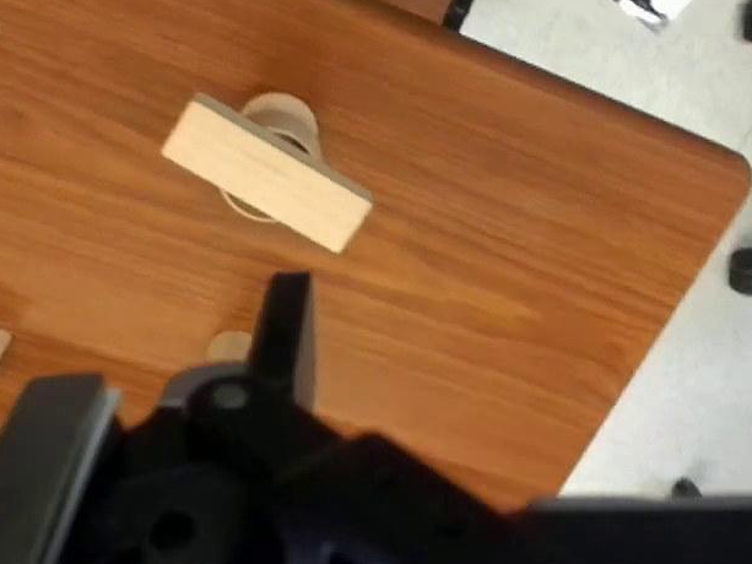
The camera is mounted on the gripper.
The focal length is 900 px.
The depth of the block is 386 mm.
